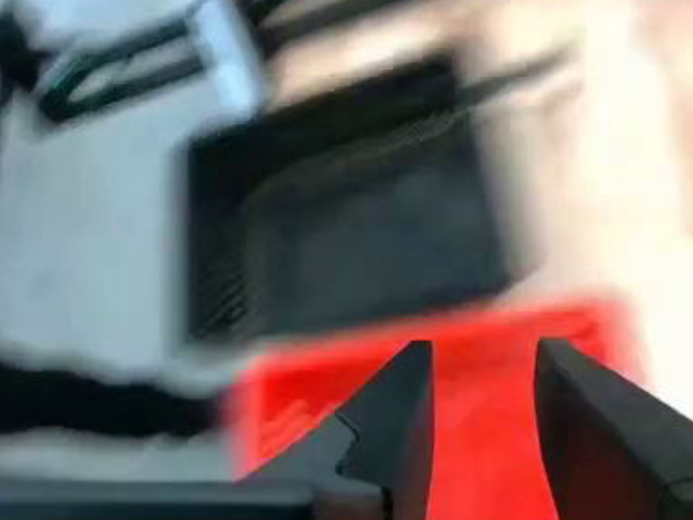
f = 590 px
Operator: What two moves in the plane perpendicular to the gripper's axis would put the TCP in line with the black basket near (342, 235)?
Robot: left by 5.2 centimetres, down by 3.5 centimetres
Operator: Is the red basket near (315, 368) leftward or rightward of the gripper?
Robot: left
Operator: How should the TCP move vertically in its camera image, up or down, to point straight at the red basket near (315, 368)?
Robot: down
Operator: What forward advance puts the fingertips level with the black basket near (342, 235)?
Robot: approximately 18.4 centimetres
